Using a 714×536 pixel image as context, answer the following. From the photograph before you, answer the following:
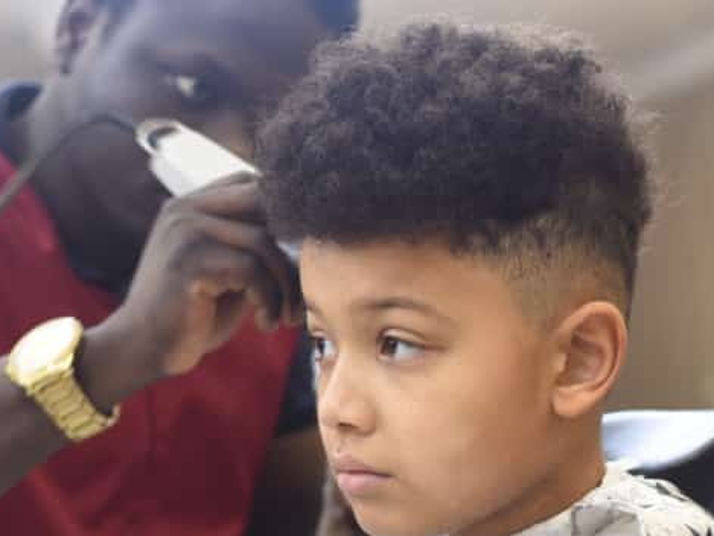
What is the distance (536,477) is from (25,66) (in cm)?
386

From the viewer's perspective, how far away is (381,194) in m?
0.98

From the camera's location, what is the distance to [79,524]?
1418 millimetres

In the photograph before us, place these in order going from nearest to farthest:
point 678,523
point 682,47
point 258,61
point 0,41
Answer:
1. point 678,523
2. point 258,61
3. point 0,41
4. point 682,47

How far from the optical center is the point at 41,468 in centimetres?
140

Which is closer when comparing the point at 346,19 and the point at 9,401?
the point at 9,401

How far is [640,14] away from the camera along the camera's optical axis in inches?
188

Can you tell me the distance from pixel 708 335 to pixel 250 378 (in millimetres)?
5173

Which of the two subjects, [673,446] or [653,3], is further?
[653,3]

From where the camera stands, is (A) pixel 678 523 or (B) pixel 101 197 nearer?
(A) pixel 678 523

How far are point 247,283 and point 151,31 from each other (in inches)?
12.0

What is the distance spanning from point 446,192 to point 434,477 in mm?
193

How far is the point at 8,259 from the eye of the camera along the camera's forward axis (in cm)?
142

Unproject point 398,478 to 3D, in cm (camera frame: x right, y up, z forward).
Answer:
(3, -14, 101)

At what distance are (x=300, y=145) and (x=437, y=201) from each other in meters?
0.12

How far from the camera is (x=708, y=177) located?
20.8 ft

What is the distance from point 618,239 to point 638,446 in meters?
0.25

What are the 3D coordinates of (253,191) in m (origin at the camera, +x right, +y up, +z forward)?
(-0.08, 0.06, 1.17)

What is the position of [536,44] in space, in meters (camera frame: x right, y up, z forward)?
(0.12, 0.15, 1.03)

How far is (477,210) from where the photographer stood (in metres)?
0.97

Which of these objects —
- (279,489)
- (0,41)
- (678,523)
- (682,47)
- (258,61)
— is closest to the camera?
(678,523)

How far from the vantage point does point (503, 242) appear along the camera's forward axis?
0.98 metres

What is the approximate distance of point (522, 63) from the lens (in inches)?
39.5
